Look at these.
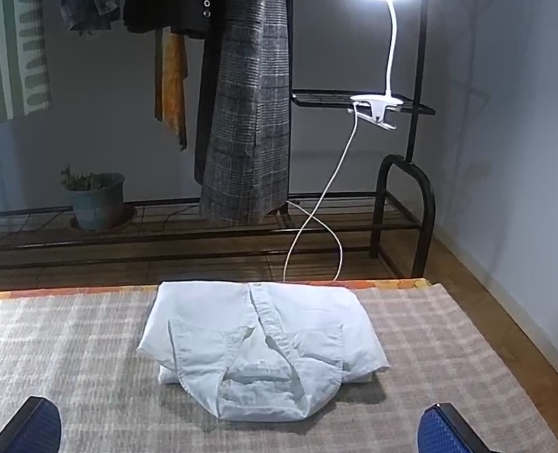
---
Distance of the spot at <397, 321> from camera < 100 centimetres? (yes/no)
yes
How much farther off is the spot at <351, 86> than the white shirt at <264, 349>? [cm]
94.7 centimetres
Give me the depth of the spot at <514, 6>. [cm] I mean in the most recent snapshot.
109.0 centimetres
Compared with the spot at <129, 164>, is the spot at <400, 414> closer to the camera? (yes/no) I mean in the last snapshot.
yes
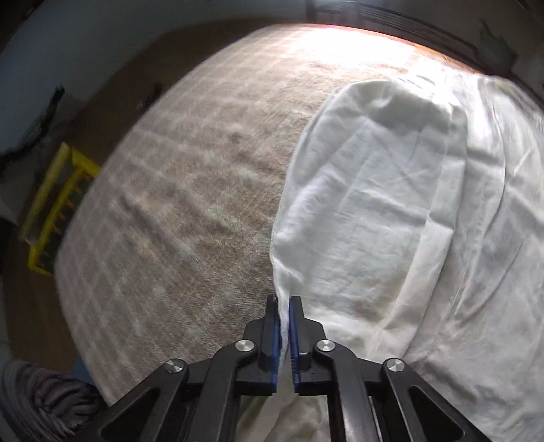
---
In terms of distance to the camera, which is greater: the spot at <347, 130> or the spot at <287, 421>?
the spot at <347, 130>
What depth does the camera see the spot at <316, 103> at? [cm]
19.5 centimetres
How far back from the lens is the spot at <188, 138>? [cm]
22.4 centimetres
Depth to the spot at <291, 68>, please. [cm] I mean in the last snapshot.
23.8 centimetres
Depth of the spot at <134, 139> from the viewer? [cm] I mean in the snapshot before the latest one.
141.1 centimetres
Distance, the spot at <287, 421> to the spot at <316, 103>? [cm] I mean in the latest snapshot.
25.9 centimetres
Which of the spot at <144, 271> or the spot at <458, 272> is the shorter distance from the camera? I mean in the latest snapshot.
the spot at <458, 272>
